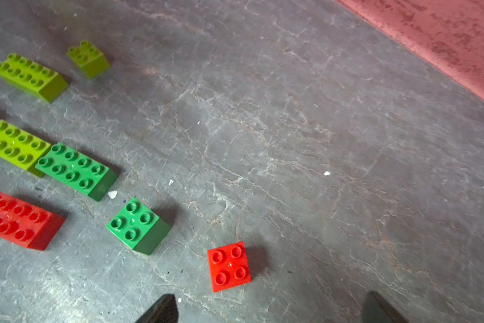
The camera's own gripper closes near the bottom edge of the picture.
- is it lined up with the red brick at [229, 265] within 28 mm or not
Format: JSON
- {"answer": false}
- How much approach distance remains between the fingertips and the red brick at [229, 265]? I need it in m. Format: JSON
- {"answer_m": 0.077}
